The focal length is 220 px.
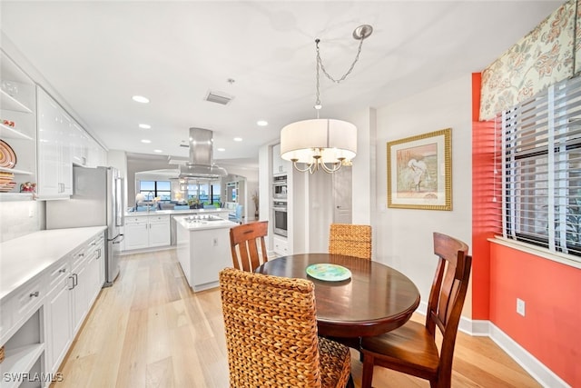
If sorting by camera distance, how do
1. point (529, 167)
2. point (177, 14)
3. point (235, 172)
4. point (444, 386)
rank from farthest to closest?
point (235, 172) > point (529, 167) > point (177, 14) > point (444, 386)

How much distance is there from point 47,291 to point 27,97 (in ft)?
5.94

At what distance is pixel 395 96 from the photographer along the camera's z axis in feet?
8.35

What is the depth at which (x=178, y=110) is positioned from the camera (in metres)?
2.91

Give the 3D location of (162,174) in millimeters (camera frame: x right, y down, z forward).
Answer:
(-5891, -922, 10094)

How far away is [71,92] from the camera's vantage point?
2365 mm

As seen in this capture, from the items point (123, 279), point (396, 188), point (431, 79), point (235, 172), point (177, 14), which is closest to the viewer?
point (177, 14)

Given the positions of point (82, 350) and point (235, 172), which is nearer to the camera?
point (82, 350)

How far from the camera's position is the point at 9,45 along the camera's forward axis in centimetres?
161

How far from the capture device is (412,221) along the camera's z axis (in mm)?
2527

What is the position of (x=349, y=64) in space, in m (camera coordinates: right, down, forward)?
(0.51, -1.12, 1.90)

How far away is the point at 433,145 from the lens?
2330mm

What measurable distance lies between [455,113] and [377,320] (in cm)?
220

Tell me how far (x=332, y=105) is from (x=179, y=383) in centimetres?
308

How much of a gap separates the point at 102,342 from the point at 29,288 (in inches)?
42.9

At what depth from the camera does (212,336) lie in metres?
2.10

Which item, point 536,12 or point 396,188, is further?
point 396,188

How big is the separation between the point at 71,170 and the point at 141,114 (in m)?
1.13

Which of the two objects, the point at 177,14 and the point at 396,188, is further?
the point at 396,188

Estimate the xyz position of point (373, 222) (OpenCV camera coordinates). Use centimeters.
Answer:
(109, 37, 286)

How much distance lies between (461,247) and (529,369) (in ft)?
4.55

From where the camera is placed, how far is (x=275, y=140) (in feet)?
14.8

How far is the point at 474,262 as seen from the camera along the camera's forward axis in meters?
2.08
